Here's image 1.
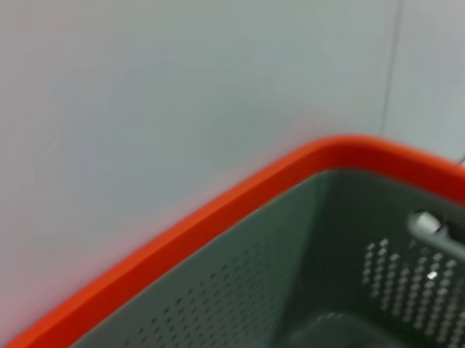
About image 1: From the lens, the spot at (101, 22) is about 8.5 inches away.
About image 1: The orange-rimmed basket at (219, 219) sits 12.4 inches from the camera.
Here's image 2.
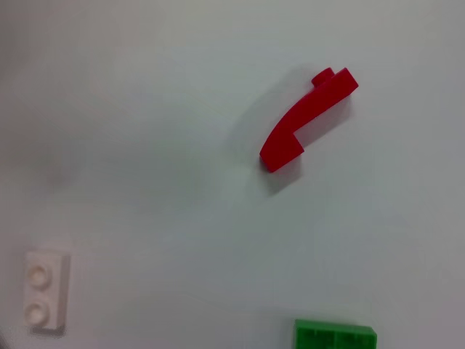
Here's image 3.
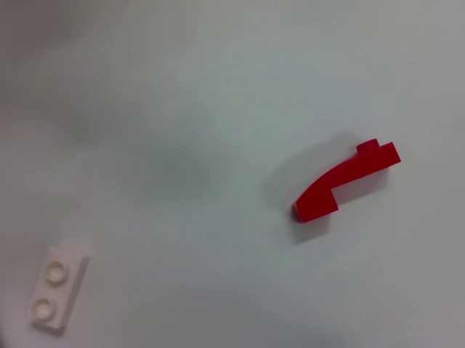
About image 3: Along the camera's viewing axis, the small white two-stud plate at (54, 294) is 7.4 inches out.
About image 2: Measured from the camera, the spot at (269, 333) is 7.4 inches away.
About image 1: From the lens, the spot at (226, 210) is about 12.5 inches away.
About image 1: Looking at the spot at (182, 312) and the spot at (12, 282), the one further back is the spot at (182, 312).
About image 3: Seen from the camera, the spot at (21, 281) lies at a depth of 7.7 inches.
